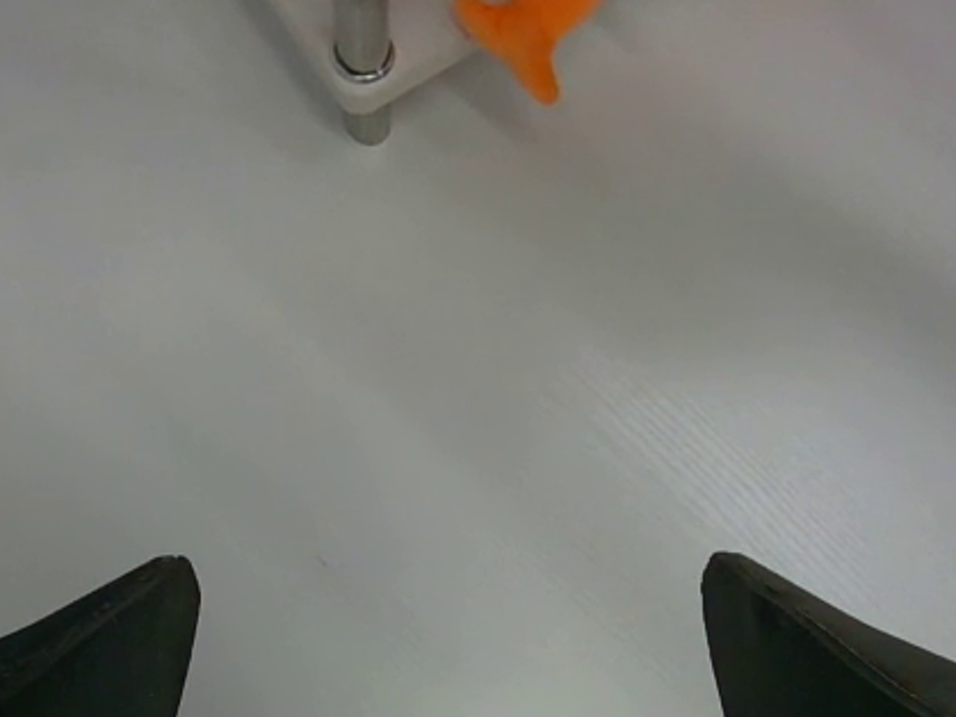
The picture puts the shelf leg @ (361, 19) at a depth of 378 mm.
